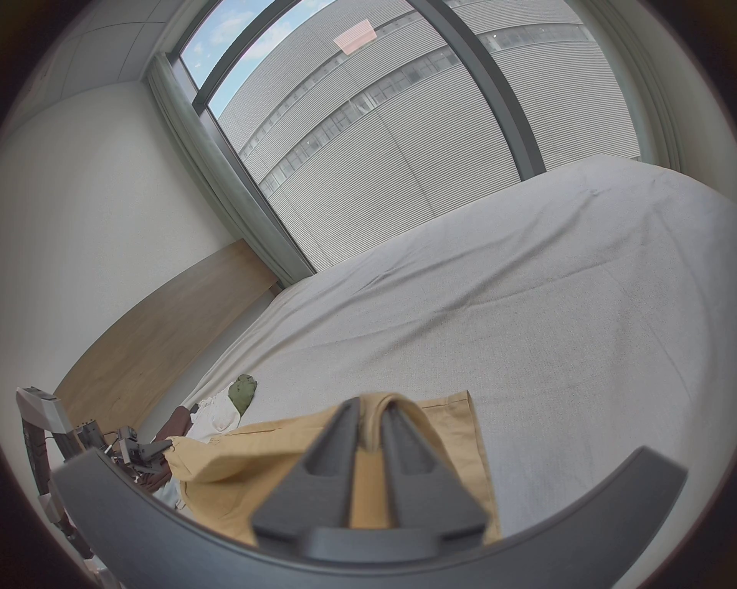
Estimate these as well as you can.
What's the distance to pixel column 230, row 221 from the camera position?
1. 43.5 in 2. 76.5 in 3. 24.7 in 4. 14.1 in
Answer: 1
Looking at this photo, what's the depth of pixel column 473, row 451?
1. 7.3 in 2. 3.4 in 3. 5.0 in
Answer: 3
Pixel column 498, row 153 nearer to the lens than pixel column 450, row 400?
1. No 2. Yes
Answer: 1
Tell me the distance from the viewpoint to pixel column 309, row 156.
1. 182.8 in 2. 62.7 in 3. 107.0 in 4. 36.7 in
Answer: 4
